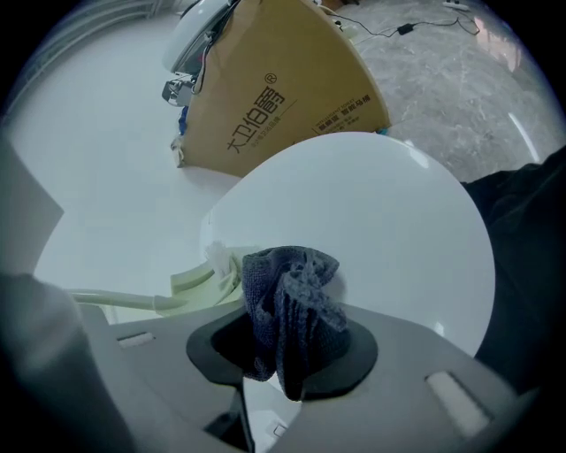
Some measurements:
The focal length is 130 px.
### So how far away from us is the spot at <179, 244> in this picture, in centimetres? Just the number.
54.9

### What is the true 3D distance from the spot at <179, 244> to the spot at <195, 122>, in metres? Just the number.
0.541

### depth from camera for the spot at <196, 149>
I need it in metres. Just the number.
0.515

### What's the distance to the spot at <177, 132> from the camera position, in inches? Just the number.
19.5

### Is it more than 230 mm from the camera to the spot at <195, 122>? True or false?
True.

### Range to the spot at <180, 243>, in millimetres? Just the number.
553

